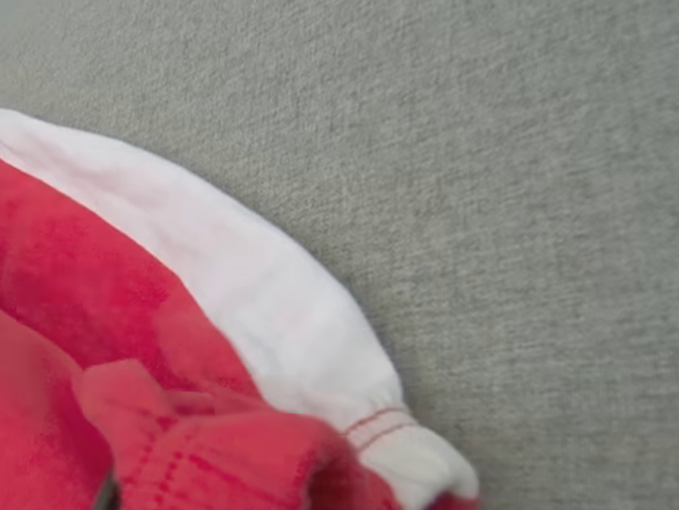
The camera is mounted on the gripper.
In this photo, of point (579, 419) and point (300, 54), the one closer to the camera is point (579, 419).
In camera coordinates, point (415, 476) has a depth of 114 mm.
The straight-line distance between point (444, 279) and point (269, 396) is 40 mm.
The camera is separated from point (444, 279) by 136 mm.
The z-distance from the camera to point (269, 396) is 137 mm.
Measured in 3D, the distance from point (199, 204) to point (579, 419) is 101 mm.
